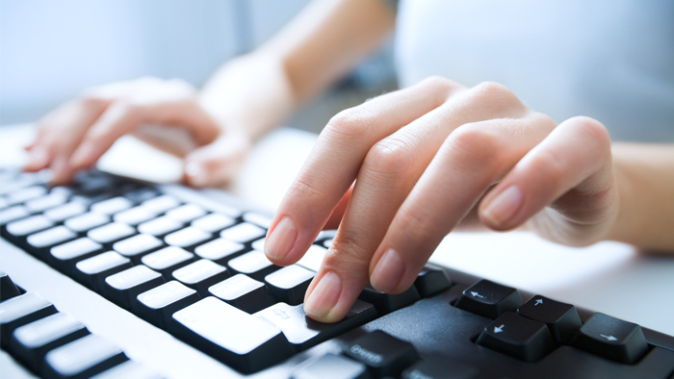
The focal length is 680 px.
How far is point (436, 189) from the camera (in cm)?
16.5
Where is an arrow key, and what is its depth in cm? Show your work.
Pixel: (517, 337)
Edge pixels: (482, 331), (554, 343)
Apparent size = sqrt((554 - 482)^2 + (343 - 331)^2) = 73 px
Physical size: about 1.6 cm
Depth = focal length * physical size / apparent size = 680 * 1.6 / 73 = 14.9 cm
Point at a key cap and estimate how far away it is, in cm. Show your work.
Pixel: (311, 327)
Edge pixels: (253, 315), (375, 317)
Apparent size = sqrt((375 - 253)^2 + (317 - 315)^2) = 122 px
Physical size: about 2.9 cm
Depth = focal length * physical size / apparent size = 680 * 2.9 / 122 = 16.2 cm
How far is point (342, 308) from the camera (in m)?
0.16
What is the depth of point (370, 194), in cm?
17.8
